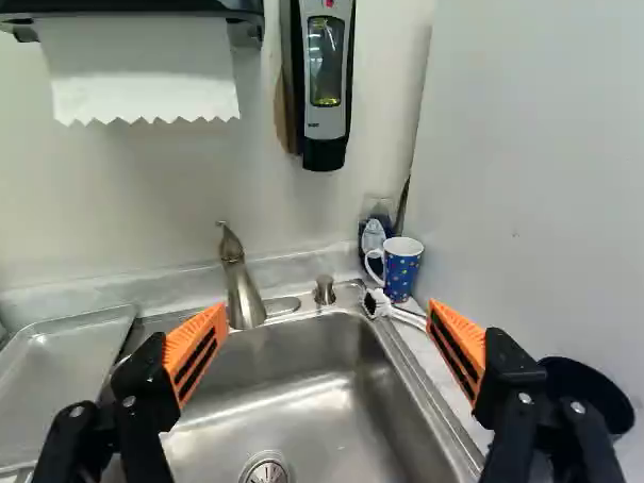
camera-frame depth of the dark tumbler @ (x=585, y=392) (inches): 12.2
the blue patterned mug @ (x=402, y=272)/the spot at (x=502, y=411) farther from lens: blue patterned mug @ (x=402, y=272)
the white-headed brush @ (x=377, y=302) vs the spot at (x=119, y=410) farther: white-headed brush @ (x=377, y=302)
